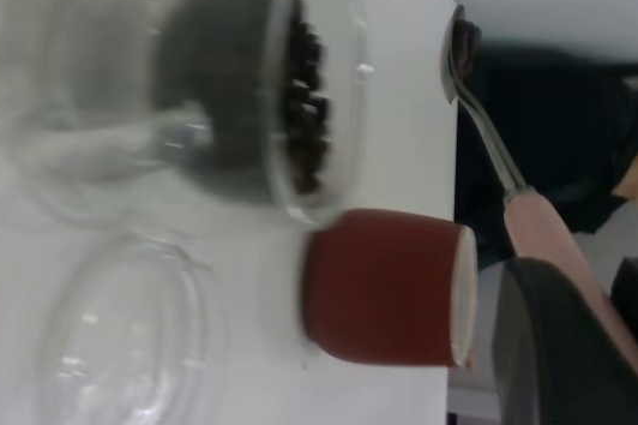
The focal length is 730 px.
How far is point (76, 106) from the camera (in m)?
0.229
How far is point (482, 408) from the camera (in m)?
1.660
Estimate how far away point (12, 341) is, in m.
0.218
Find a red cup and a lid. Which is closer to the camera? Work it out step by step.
Red cup: at (390, 277), depth ≈ 40.4 cm
Lid: at (128, 349), depth ≈ 27.2 cm
Depths: 27.2 < 40.4
Closer to the camera: lid
